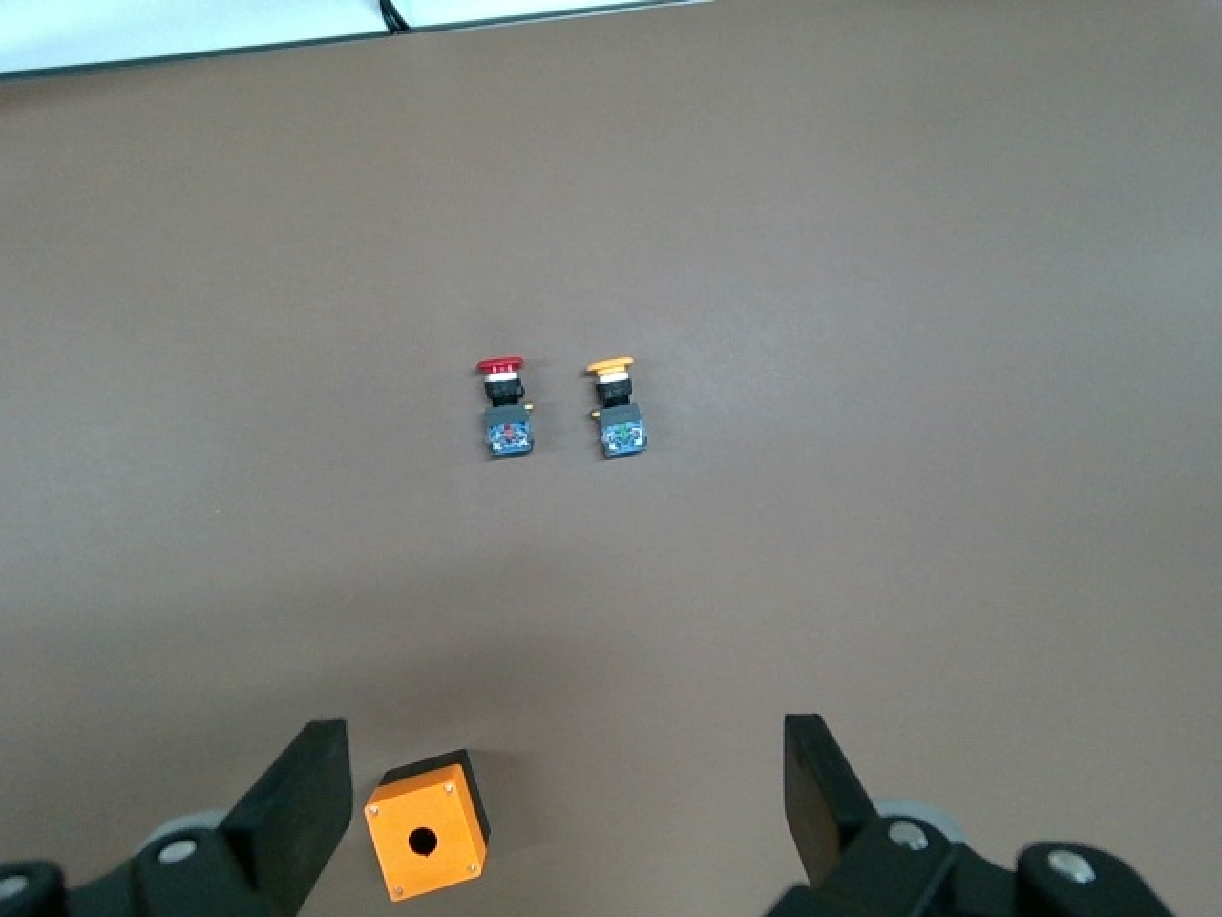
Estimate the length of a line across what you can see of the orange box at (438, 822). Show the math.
Actual size ≈ 8.5 cm
Edge pixels: (372, 842), (482, 809)
Size in pixels = √((482 − 372)² + (842 − 809)²) = 115 px
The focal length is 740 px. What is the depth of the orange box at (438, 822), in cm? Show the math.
Distance = focal length × actual size ÷ size in pixels = 740 × 8.5 ÷ 115 = 54.7 cm
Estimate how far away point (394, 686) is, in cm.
61.9
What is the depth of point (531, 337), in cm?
61.8
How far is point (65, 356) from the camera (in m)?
0.602
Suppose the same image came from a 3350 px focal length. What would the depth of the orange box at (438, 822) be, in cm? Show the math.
Distance = focal length × actual size ÷ size in pixels = 3350 × 8.5 ÷ 115 = 247.6 cm
